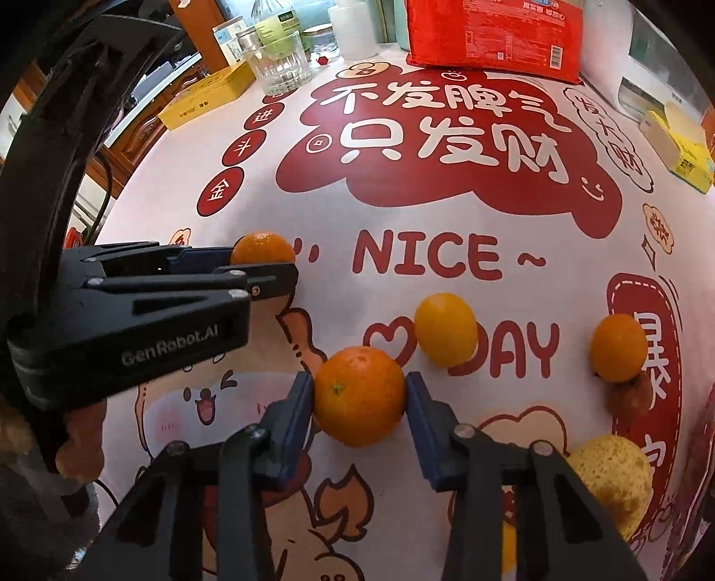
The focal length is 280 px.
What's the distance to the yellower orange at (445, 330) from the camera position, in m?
Around 0.119 m.

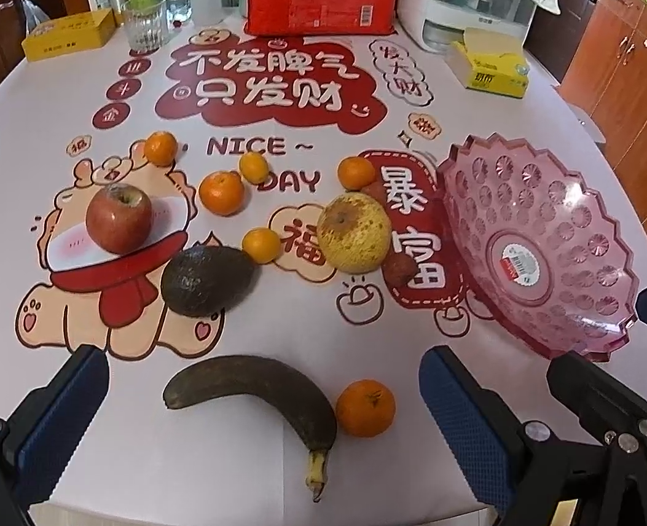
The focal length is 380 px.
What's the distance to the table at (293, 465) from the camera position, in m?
Around 0.258 m.

